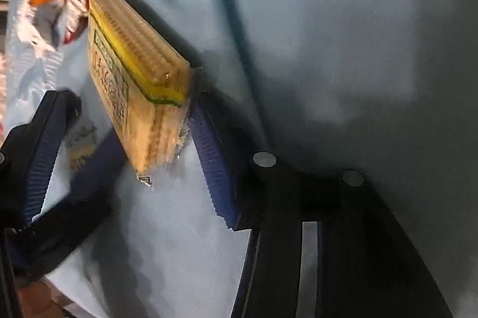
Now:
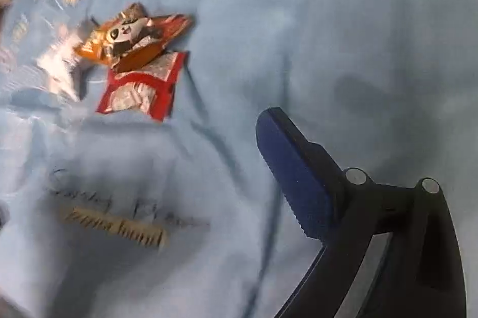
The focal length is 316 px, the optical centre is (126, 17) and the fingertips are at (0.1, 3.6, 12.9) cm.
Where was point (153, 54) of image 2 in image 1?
out of view
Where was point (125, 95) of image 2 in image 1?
[69, 9]
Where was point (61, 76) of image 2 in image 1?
[34, 36]
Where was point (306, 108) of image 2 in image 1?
out of view
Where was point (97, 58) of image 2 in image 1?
out of view
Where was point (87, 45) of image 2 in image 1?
out of view
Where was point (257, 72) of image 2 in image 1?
out of view
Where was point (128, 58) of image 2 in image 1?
out of view
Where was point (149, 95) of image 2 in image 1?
out of view
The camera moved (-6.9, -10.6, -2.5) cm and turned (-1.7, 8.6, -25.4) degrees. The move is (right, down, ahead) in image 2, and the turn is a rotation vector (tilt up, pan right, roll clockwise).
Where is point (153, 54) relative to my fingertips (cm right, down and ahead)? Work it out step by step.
Same point in image 1: out of view, so can't triangulate
Depth by eye ≈ 25.9 cm
Right of the camera = (x − centre x) × depth ÷ focal length = (153 − 126) × 25.9 ÷ 316 = 2.2 cm
Down from the camera = (y − centre y) × depth ÷ focal length = (54 − 17) × 25.9 ÷ 316 = 3.0 cm
From the fingertips = (right, down, depth) − fingertips = (2.2, 3.0, 25.9) − (0.1, 3.6, 12.9) = (2.1, -0.6, 13.0) cm
Between the fingers? no
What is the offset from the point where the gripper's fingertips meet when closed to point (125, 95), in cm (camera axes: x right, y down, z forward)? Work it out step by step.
Same point in image 1: (69, 9)
Lens distortion: small
With the camera's turn undone = (69, 9) rotated by (1.7, -8.6, 25.4) degrees = (31, -36)
Parallax in y = -36 − 95 = -131 px
Pixels from centre = -36 − 17 = -53 px
Depth = (focal length × move down − pixels from centre × move ahead) ÷ parallax = (316 × (-10.6) − (-53) × (-2.5)) ÷ (-131) = (-3349.6 − 132.5) ÷ (-131) = -3482.1 ÷ (-131) = 26.6 cm
Right of the camera = (x − centre x) × depth ÷ focal length = (125 − 126) × 26.6 ÷ 316 = -0.1 cm
Down from the camera = (y − centre y) × depth ÷ focal length = (95 − 17) × 26.6 ÷ 316 = 6.6 cm
From the fingertips = (right, down, depth) − fingertips = (-0.1, 6.6, 26.6) − (0.1, 3.6, 12.9) = (-0.2, 3.0, 13.7) cm
Between the fingers? no
